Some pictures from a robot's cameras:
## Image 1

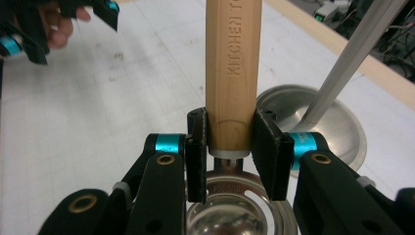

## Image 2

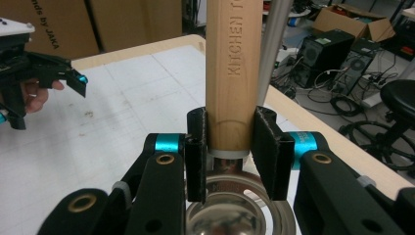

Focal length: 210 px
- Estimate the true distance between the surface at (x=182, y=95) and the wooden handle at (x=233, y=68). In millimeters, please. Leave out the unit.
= 398
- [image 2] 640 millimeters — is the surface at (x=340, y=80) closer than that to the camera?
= no
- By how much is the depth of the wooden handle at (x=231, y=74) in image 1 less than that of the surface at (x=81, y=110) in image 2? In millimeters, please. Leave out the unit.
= 338
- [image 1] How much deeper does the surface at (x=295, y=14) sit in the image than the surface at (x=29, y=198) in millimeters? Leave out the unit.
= 234
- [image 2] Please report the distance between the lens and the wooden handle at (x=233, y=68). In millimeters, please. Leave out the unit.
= 88
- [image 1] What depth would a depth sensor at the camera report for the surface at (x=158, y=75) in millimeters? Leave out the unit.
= 331
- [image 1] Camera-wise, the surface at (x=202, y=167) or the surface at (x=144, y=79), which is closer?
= surface at (x=202, y=167)
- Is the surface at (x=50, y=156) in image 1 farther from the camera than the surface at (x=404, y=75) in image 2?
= no
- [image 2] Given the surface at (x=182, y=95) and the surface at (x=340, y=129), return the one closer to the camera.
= surface at (x=182, y=95)
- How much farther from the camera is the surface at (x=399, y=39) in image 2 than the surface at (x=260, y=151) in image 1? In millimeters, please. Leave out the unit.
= 2039
